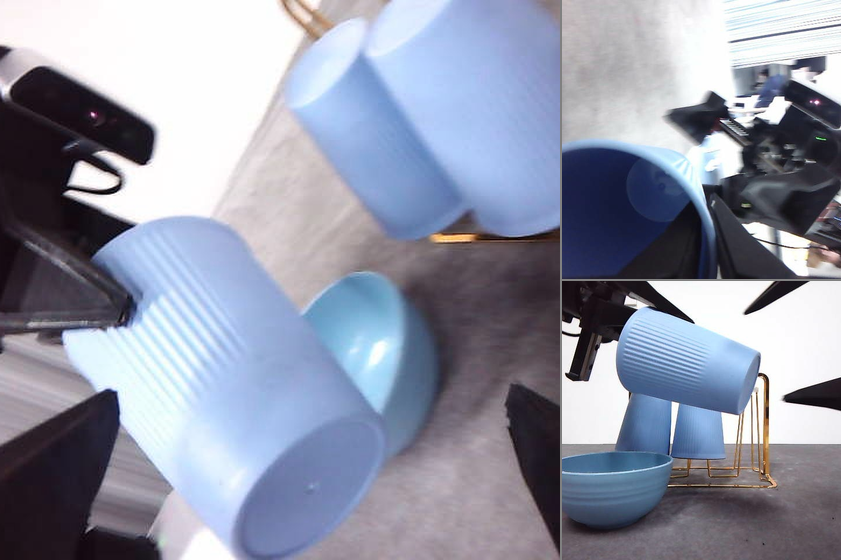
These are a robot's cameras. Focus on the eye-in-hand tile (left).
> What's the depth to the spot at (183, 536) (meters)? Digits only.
0.468
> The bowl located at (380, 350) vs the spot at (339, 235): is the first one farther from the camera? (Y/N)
N
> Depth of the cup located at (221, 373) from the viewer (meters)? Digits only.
0.170
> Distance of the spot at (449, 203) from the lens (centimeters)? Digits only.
28.7
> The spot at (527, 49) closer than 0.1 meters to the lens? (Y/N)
N
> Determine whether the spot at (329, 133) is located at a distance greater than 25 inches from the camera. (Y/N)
N
